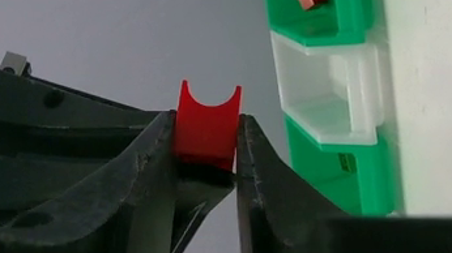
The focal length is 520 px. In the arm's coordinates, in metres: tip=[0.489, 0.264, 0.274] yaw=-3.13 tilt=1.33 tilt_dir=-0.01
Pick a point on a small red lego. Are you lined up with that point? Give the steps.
Small red lego: at (207, 123)
Where the gripper would land if it went straight down: right of the picture
Error right in the picture ≈ 0.007 m (measured in the arm's xy plane; from this camera angle, the point appears left of the landing spot)
Error up in the picture ≈ 0.011 m
Picture right, in the arm's axes = (cos(yaw), sin(yaw)) = (cos(-3.13), sin(-3.13)) = (-1.000, -0.012)
Picture up, in the arm's axes = (-sin(yaw), cos(yaw)) = (0.012, -1.000)
Move = error right · picture right + error up · picture up = 0.007 · (-1.000, -0.012) + 0.011 · (0.012, -1.000) = (-0.007, -0.011) m
New position = tip + move = (0.489, 0.264) + (-0.007, -0.011) = (0.482, 0.253) m
Length of the move = √((-0.007)² + (-0.011)²) = 0.013 m
Lined up (within 0.02 m)? 0.013 < 0.02, so yes
